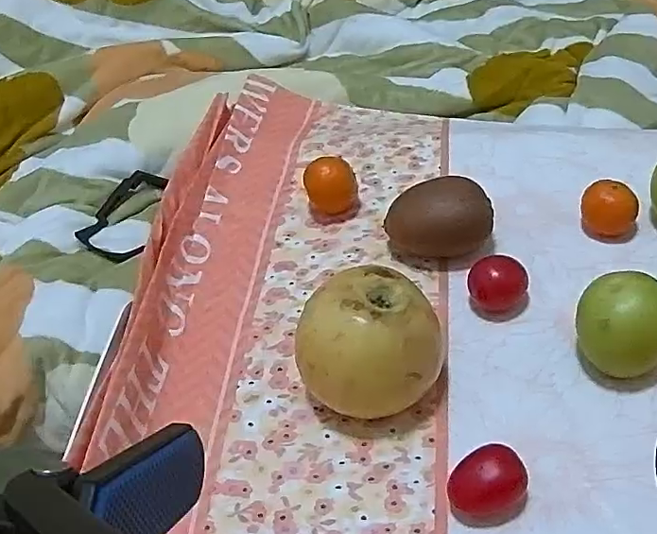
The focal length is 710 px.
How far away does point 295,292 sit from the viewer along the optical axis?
0.413 metres

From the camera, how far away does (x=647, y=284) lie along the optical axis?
0.319 m

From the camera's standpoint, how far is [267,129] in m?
0.552

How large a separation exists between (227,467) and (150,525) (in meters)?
0.217

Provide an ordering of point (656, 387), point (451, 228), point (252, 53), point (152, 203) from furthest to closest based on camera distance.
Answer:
point (252, 53), point (152, 203), point (451, 228), point (656, 387)

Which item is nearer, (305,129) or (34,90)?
(305,129)

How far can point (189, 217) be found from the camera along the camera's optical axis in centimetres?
46.0

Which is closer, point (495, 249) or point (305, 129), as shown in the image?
point (495, 249)

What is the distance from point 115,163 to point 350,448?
2.094ft

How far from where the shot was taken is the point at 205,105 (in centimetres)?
87.9

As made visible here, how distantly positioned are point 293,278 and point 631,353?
7.90 inches

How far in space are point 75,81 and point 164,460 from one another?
3.223ft

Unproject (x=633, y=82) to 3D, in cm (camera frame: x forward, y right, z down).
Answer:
(80.6, 37.7, -23.4)

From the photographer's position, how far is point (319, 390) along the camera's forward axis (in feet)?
1.060

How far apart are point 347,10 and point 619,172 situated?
0.683 metres

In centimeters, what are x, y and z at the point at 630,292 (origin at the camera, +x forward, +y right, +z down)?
(31.8, 14.4, 1.2)

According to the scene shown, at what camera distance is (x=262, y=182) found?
19.56 inches

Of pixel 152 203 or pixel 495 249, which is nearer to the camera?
pixel 495 249

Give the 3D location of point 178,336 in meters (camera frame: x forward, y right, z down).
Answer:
(0.397, -0.086, 0.040)

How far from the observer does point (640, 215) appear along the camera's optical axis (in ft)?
1.389

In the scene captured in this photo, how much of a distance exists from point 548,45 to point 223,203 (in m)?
0.688

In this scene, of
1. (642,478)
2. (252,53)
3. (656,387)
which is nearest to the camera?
(642,478)

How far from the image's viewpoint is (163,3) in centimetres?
107.0
